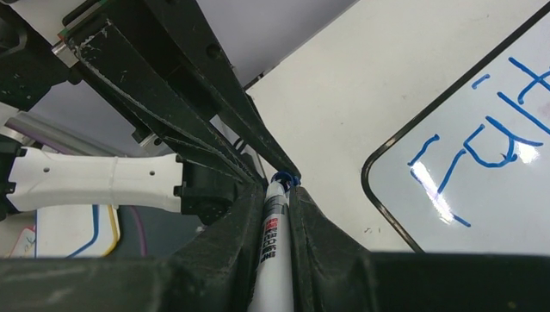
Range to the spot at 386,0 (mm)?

608 millimeters.

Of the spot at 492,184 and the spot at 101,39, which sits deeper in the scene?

The spot at 492,184.

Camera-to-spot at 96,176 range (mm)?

461 millimeters.

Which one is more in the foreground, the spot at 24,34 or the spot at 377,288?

The spot at 377,288.

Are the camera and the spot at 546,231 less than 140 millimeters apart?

No.

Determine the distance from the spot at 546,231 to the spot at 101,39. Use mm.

312 millimeters.

